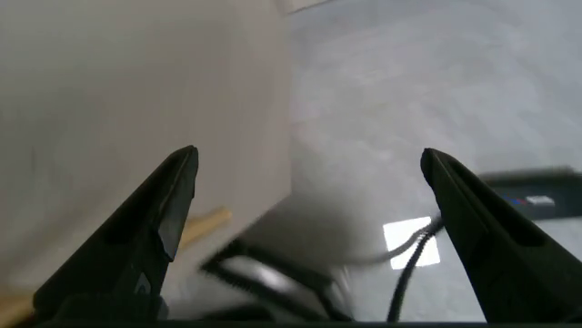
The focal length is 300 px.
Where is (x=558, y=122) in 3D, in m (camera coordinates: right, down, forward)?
(0.620, -0.092, 0.671)

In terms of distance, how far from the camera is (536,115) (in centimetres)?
67.9

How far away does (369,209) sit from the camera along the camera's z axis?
744mm

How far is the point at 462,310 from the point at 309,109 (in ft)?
2.06

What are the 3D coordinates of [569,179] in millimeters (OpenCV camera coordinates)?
(610, 37, 635)

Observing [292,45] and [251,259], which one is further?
[292,45]

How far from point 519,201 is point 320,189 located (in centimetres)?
44.1

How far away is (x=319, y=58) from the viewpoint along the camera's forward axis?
0.76 meters

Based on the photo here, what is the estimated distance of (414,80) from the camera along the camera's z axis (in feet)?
2.38

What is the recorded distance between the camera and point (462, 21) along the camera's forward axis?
2.316 feet

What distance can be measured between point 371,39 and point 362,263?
0.56 m

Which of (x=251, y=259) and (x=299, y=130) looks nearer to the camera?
(x=251, y=259)

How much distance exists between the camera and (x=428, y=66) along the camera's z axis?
28.29 inches

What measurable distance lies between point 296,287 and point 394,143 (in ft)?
1.37

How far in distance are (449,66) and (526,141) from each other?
249 mm

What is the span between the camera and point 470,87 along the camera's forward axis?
0.70 meters

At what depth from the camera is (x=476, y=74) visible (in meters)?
0.70

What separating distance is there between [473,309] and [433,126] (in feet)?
1.50

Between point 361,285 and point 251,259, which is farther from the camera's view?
point 361,285

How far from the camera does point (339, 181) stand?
2.474ft

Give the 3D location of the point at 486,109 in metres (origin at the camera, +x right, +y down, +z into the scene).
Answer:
(0.470, -0.126, 0.698)
